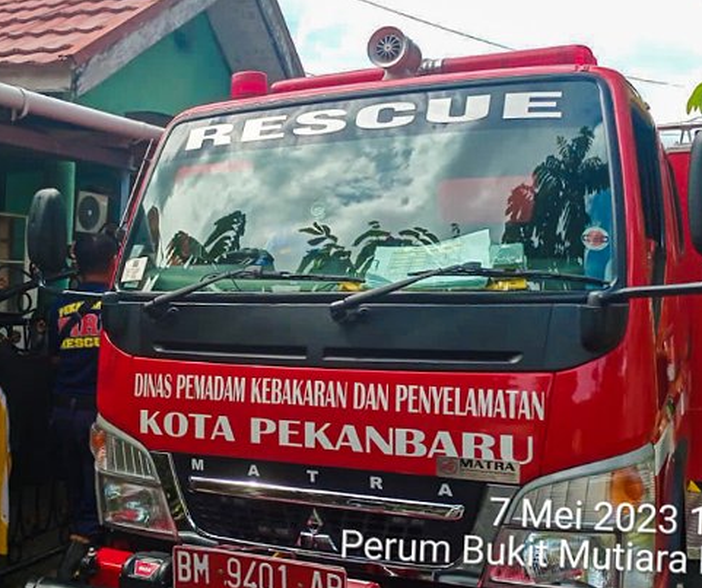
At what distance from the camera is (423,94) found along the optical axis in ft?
10.1

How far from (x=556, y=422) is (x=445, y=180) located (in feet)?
2.89

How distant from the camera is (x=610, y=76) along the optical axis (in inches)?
116

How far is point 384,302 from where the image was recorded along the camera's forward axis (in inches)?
104

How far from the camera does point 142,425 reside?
292 cm

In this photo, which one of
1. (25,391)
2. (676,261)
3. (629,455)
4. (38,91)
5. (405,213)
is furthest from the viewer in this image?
(38,91)

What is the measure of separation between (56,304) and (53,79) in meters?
2.61

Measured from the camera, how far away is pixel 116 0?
7.89 meters

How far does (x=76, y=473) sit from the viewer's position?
4.35 m

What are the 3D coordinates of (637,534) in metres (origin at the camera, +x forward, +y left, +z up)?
(2.43, -0.76, -0.64)

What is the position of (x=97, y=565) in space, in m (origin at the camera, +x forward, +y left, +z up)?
(2.93, 0.85, -0.91)

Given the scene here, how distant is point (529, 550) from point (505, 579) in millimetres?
111

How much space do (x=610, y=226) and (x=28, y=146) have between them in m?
4.20

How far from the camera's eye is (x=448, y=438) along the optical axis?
2529 mm

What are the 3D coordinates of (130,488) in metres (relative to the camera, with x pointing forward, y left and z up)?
(2.97, 0.75, -0.66)

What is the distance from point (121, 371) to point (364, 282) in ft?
2.98

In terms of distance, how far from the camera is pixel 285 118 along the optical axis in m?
3.24

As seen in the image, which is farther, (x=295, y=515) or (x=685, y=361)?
(x=685, y=361)

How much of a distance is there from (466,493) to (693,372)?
266 cm

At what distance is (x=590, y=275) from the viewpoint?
264cm

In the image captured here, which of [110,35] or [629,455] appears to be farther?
[110,35]

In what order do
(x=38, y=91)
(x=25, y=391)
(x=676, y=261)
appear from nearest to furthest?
(x=676, y=261) → (x=25, y=391) → (x=38, y=91)

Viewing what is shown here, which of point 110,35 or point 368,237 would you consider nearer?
point 368,237
